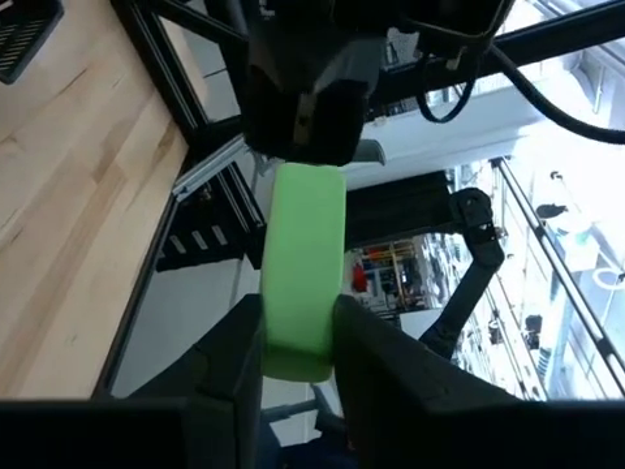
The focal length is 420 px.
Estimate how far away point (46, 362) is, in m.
0.32
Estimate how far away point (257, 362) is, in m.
0.08
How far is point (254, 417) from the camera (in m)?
0.08
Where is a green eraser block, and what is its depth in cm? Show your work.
Location: (301, 280)
Opposite edges: (290, 379), (314, 167)
Span in pixels = √((314 − 290)² + (379 − 167)²) = 213 px
Real span ≈ 5.9 cm
Distance from the camera = focal length × real span / span in pixels = 420 × 5.9 / 213 = 11.6 cm
